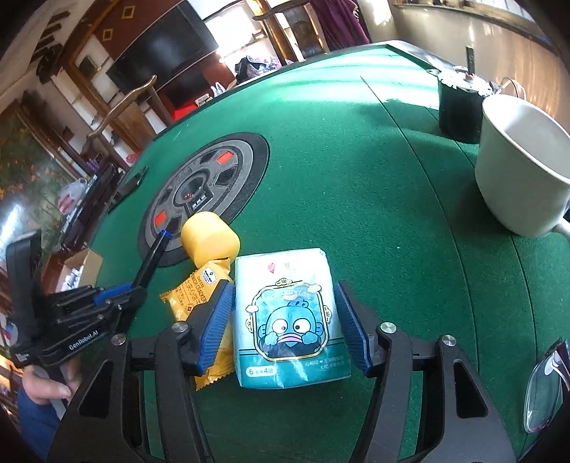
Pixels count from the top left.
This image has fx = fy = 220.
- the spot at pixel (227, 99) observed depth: 50.0cm
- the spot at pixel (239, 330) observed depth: 10.2cm
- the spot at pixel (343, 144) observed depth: 20.1cm
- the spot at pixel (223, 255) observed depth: 16.4cm
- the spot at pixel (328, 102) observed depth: 26.4cm
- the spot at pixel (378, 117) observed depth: 20.4cm
